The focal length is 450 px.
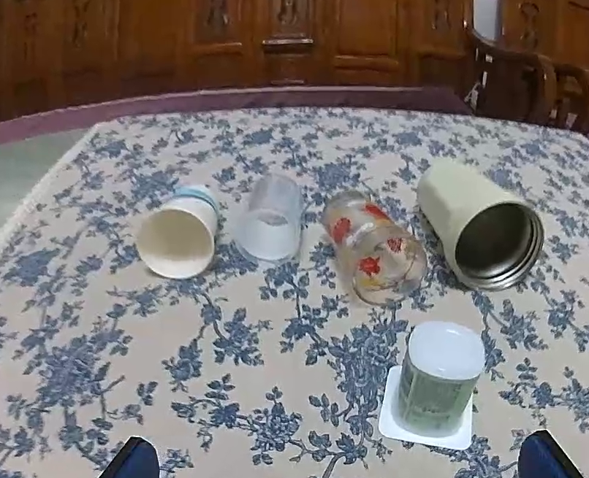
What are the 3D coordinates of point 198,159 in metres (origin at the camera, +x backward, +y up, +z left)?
(-0.626, 0.115, 0.137)

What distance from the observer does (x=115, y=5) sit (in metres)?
1.305

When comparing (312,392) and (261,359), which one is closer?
(312,392)

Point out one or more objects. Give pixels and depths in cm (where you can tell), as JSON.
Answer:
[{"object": "clear plastic cup", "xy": [269, 229]}, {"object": "white square coaster", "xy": [457, 438], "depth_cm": 25.7}, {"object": "white paper cup", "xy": [177, 241], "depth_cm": 39.3}, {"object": "flowered glass", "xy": [375, 256]}, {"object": "cream metal tumbler", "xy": [479, 234], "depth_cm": 40.4}, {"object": "green cup", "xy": [439, 380], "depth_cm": 23.1}]

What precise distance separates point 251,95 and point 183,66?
29.6 centimetres

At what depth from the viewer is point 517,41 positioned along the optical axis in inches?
51.87

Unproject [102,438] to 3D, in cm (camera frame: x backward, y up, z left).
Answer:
(-26.0, -12.8, 13.2)

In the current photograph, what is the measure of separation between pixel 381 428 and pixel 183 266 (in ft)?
0.745

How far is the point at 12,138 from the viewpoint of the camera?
118.9cm

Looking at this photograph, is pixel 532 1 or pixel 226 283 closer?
pixel 226 283

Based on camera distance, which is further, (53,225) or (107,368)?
(53,225)

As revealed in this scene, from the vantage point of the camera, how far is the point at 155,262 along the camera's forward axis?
0.397 metres

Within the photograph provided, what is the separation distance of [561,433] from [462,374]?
4.33 inches

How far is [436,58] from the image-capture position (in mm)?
1349

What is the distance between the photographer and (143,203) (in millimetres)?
526

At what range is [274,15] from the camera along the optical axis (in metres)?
1.325

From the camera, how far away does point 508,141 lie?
714mm

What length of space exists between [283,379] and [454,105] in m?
1.157
